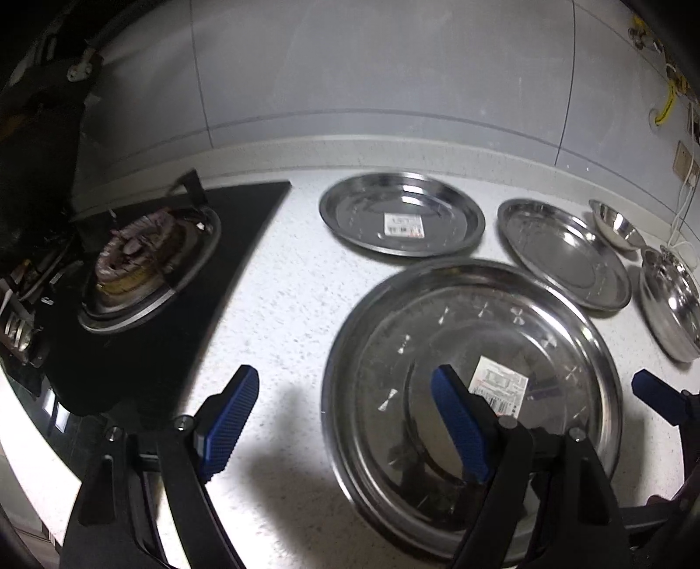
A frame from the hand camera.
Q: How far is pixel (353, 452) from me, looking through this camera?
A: Around 112 mm
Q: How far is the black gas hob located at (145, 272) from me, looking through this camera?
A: Around 199 mm
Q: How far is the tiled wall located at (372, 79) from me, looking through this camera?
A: Around 276 mm
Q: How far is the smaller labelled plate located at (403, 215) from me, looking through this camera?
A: Around 273 mm
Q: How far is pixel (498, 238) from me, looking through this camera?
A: Around 246 mm
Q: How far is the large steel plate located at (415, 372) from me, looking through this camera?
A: Around 152 mm
